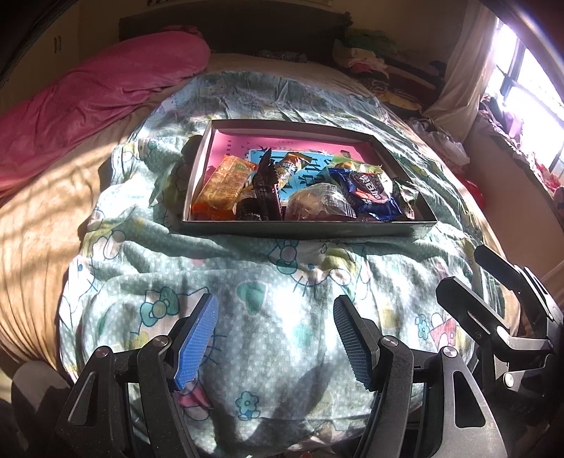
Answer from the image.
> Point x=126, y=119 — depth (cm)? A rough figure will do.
39
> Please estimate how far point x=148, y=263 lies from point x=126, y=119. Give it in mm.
484
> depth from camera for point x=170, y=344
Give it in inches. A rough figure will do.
3
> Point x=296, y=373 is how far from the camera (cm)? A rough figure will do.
15
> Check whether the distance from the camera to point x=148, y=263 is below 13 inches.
Yes
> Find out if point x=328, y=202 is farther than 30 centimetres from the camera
No
